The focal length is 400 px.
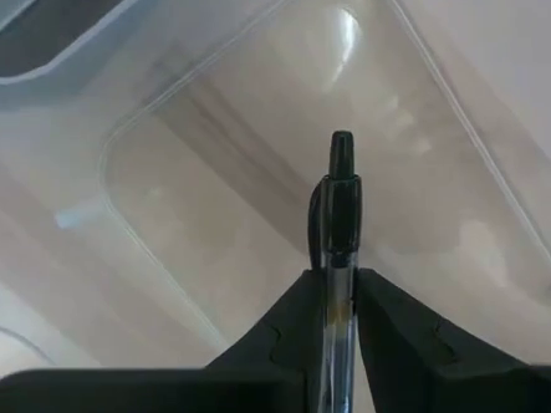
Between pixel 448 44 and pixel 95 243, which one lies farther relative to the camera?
pixel 95 243

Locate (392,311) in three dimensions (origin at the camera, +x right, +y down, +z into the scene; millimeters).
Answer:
(23, 20, 77)

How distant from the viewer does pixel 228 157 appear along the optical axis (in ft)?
0.466

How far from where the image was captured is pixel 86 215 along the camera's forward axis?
150mm

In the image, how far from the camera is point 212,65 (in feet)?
0.445

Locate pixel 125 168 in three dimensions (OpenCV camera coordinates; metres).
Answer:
(-0.053, -0.013, 0.145)

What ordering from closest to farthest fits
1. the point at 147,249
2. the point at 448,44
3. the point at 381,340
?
the point at 381,340 < the point at 448,44 < the point at 147,249

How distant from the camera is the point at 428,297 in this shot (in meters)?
0.149

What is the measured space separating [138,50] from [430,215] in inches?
4.52

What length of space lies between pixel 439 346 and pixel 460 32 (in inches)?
4.26

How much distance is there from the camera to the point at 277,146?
0.140m

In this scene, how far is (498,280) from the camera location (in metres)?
0.145

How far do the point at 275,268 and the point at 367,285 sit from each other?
0.061 m

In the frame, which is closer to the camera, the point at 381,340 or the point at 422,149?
the point at 381,340

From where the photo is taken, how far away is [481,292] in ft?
0.481

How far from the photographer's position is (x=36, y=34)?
137 mm

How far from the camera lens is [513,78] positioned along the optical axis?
0.130 m

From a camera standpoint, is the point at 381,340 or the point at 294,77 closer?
the point at 381,340

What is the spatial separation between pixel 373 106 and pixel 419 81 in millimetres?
17

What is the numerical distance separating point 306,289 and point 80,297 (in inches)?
4.21

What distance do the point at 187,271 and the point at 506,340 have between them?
0.126 meters

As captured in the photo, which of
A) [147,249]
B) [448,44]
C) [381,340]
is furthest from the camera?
[147,249]

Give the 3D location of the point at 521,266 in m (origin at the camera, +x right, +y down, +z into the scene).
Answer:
(0.091, 0.022, 0.143)
